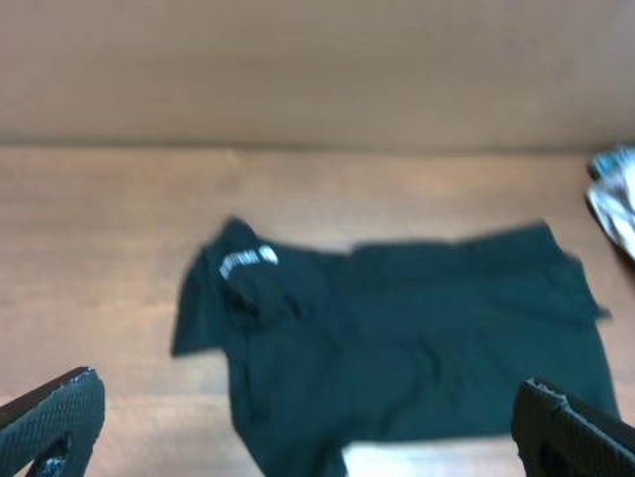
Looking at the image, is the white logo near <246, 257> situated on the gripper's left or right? left
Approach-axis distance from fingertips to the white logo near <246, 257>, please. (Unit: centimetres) 39cm
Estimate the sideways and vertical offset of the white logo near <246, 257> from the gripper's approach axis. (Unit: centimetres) left: 8cm / down: 18cm
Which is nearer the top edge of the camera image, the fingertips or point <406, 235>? point <406, 235>
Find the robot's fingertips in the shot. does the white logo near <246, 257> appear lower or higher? higher
